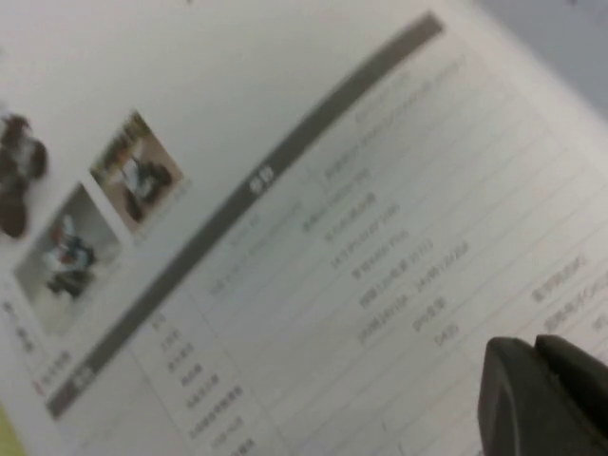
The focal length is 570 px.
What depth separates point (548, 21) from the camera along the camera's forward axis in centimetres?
19.8

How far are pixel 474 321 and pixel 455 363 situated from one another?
1.4 centimetres

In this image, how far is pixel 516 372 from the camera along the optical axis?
0.094 meters

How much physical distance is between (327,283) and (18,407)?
143 millimetres

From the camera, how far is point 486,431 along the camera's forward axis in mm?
110

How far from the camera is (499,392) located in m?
0.100

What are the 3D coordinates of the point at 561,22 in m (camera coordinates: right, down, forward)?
(0.089, -0.073, 0.197)

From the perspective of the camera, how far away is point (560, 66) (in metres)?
0.193

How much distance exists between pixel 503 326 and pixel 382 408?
0.046m

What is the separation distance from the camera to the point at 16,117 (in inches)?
10.81

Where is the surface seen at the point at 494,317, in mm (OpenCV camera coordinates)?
(60, 25, 177)

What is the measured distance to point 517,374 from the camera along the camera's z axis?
0.305 ft

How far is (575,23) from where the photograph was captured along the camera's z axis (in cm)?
19.5

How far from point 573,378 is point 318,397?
0.113 meters

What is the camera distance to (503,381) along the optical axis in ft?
0.319

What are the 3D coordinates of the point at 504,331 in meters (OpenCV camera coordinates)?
(0.062, 0.029, 0.176)
